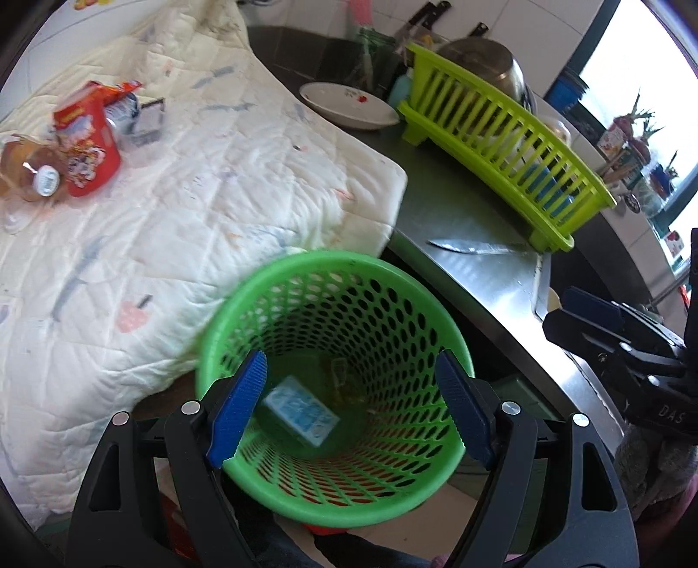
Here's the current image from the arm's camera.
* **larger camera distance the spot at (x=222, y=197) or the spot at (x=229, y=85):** spot at (x=229, y=85)
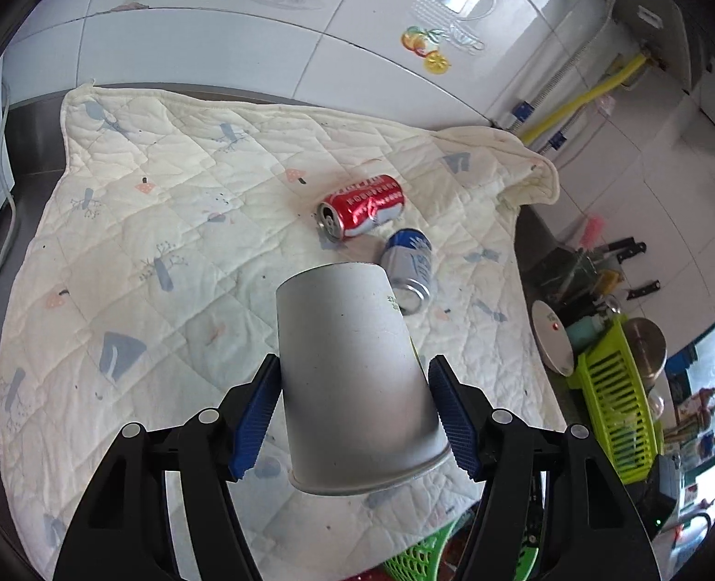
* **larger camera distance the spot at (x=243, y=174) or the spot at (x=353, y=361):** spot at (x=243, y=174)
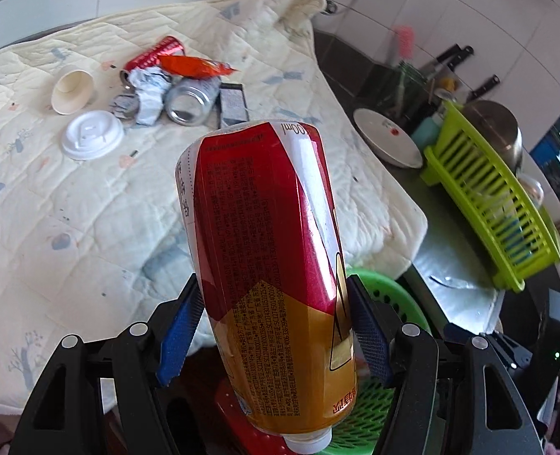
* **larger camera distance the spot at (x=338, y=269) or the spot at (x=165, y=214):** spot at (x=165, y=214)
